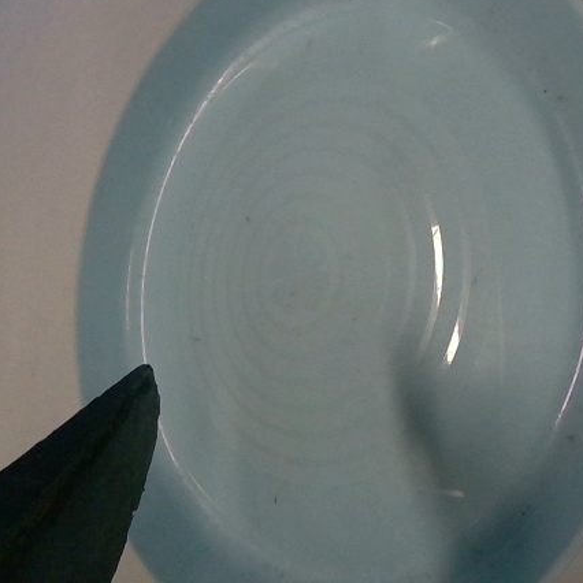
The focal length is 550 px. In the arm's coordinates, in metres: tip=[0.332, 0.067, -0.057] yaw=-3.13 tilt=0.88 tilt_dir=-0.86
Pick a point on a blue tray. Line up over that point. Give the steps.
Blue tray: at (370, 242)
Where the gripper would land: (436, 382)
Error right in the image ≈ -0.018 m
Error up in the image ≈ 0.031 m
Image right, in the arm's axes = (cos(yaw), sin(yaw)) = (cos(-3.13), sin(-3.13)) = (-1.000, -0.012)
Image up, in the arm's axes = (-sin(yaw), cos(yaw)) = (0.012, -1.000)
Move = error right · image right + error up · image up = -0.018 · (-1.000, -0.012) + 0.031 · (0.012, -1.000) = (0.018, -0.031) m
Target = tip + move = (0.332, 0.067) + (0.018, -0.031) = (0.350, 0.036) m
Length of the move = √(0.018² + (-0.031)²) = 0.036 m
Already lined up (within 0.02 m)? 0.036 ≥ 0.02, so no
